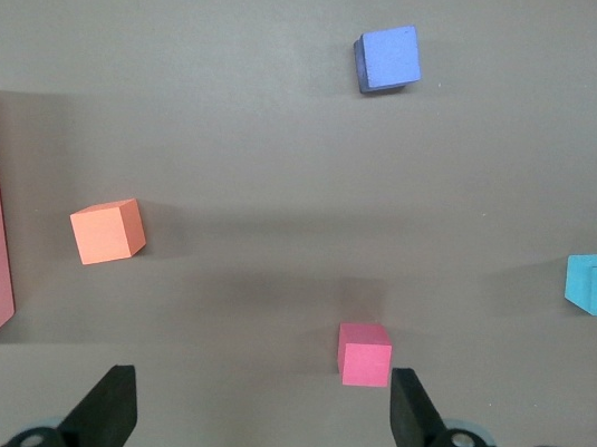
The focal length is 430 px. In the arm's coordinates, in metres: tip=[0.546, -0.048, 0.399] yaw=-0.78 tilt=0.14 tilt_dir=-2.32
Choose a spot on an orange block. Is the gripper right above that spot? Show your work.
Orange block: at (108, 232)
Spot straight below the gripper: (282, 192)
Gap right in the picture ≈ -0.204 m
Gap up in the picture ≈ -0.031 m
Picture right, in the arm's axes = (cos(yaw), sin(yaw)) = (cos(-0.78), sin(-0.78)) = (0.711, -0.703)
Picture up, in the arm's axes = (-sin(yaw), cos(yaw)) = (0.703, 0.711)
Move = gap right × picture right + gap up × picture up = -0.204 × (0.711, -0.703) + (-0.031) × (0.703, 0.711) = (-0.167, 0.121) m
Goal = tip + move = (0.546, -0.048) + (-0.167, 0.121) = (0.379, 0.073) m
Distance to move = √((-0.167)² + 0.121²) = 0.206 m
Lined up (within 0.02 m)? 0.206 ≥ 0.02, so no
